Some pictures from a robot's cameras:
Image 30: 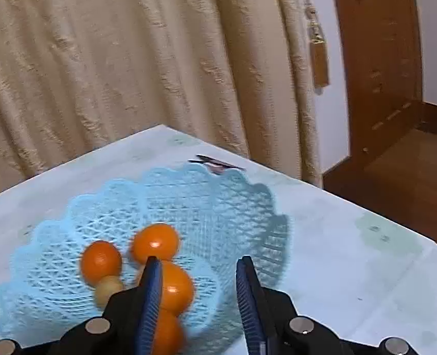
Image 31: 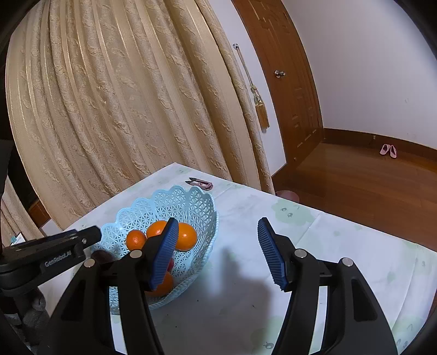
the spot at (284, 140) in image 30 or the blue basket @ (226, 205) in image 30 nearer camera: blue basket @ (226, 205) in image 30
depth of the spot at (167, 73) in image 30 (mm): 754
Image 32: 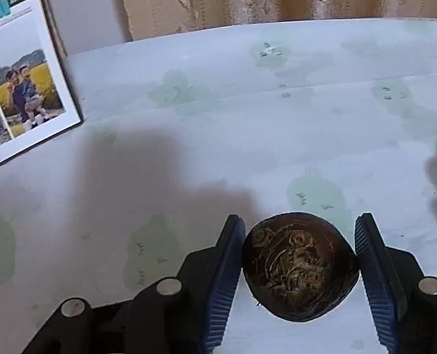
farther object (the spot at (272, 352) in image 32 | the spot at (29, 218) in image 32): spot at (29, 218) in image 32
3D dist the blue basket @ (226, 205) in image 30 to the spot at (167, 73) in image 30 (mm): 583
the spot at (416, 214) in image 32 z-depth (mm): 226
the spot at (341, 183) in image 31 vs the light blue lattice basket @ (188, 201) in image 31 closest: light blue lattice basket @ (188, 201) in image 31
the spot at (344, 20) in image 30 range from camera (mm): 1227
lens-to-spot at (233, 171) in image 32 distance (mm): 282
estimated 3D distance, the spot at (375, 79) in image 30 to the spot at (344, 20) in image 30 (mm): 418
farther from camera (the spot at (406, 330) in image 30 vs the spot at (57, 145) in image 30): spot at (57, 145) in image 30
